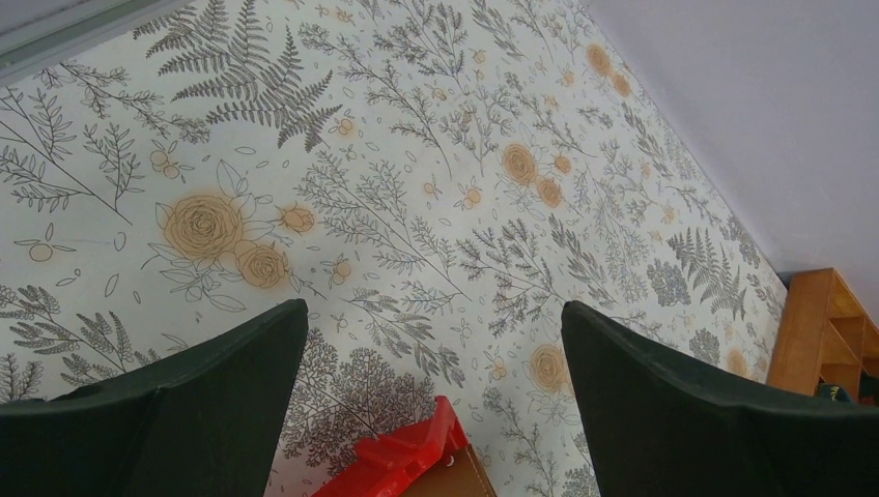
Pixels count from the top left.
### Figure out whether the red plastic bin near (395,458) lies left or right of the hand.
left

